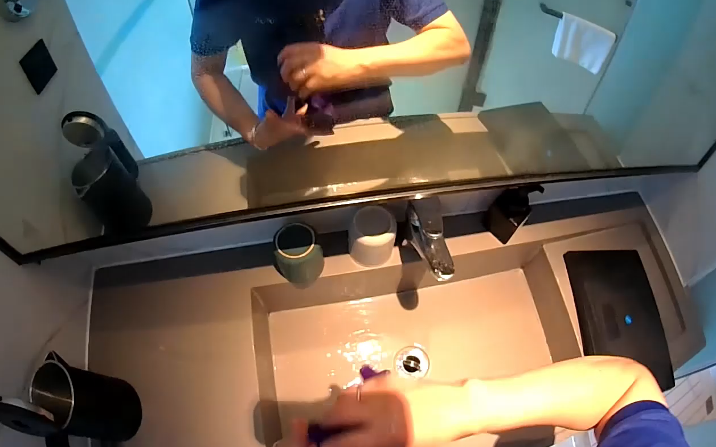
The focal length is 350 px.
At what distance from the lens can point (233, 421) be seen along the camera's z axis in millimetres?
460

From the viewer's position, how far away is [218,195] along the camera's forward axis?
2.297ft

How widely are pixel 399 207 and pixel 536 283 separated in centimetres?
40.7

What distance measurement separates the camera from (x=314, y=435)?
253mm

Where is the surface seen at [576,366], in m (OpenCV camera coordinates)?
(0.214, 0.135, 0.271)

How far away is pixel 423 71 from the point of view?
0.588 m

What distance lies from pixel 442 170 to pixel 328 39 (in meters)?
0.468

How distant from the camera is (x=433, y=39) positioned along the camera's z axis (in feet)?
1.795

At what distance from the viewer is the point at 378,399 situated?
249 millimetres

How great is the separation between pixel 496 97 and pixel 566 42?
53.9 centimetres

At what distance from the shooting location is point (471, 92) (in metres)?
1.738

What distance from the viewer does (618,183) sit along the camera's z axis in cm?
70.3

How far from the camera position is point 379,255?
2.000ft

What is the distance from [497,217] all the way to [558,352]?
0.336 meters

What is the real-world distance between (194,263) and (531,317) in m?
0.722

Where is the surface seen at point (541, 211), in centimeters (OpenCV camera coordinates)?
(41.1, -3.2, 70.9)

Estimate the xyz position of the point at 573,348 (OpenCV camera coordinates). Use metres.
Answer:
(0.440, 0.245, 0.578)

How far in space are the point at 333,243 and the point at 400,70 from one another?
0.325 metres
